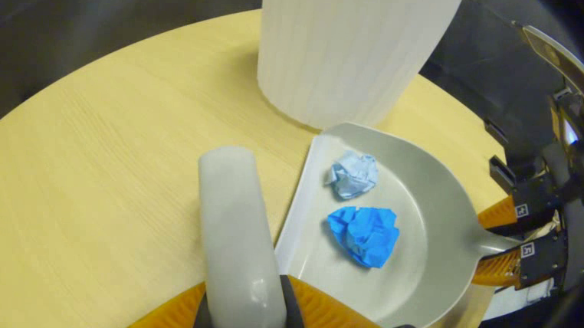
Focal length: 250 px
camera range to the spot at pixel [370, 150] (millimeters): 285
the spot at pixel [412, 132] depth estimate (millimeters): 365
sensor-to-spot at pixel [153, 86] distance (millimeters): 306
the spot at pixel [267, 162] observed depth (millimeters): 263
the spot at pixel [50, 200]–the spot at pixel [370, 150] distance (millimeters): 375
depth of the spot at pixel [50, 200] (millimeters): 162
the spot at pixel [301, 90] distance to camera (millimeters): 261
